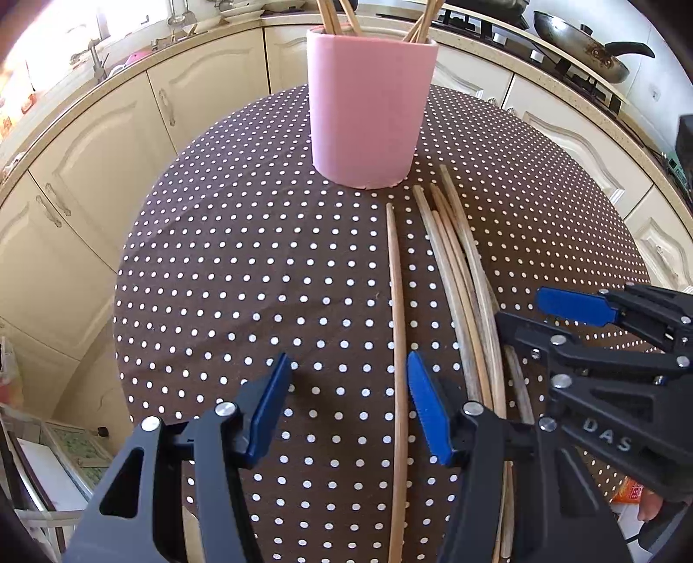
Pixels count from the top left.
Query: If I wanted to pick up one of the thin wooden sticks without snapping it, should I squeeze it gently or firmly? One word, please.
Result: Gently
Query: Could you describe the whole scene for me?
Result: A round table with a brown, white-dotted cover stands in a kitchen with cream cabinets, and a pink cup holding thin sticks sits on it. More thin wooden sticks lie on the table in front of the cup. Black gripper jaws with blue pads reach in from the bottom and the right, and there is a stove with pans behind the table.
Query: Guess how far the brown polka-dot cloth near (243, 277) is from the lens. [cm] Round it.
Result: Approximately 14 cm.
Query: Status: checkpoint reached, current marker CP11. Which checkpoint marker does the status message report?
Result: It reports CP11.
Query: Tell me how far into the scene the pink cup near (370, 108) sits, measured from the camera. [cm] Round it.
Result: It's about 12 cm away.
